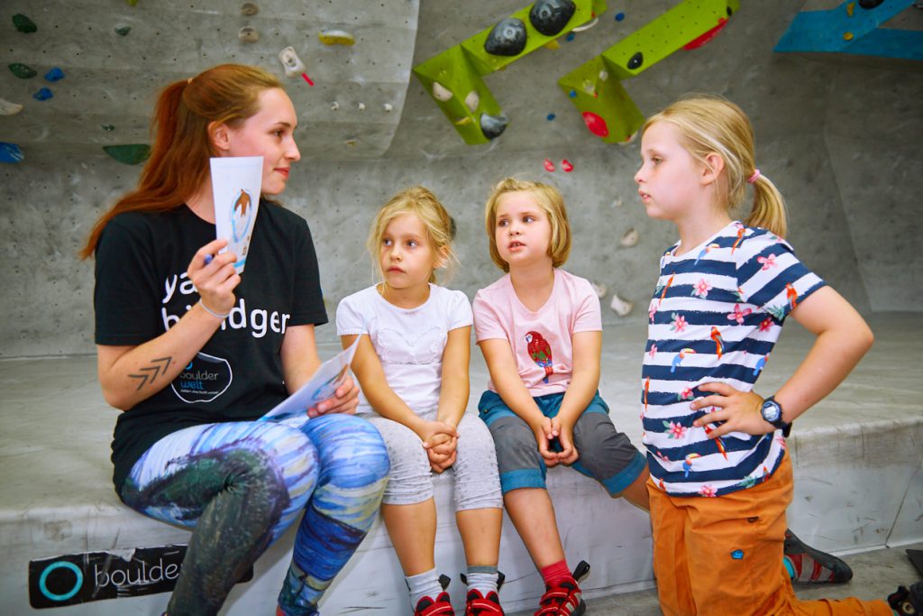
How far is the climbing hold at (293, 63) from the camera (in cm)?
329.1
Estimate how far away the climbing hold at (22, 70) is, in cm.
300.2
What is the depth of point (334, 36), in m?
3.262
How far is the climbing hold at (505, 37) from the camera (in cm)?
371.1
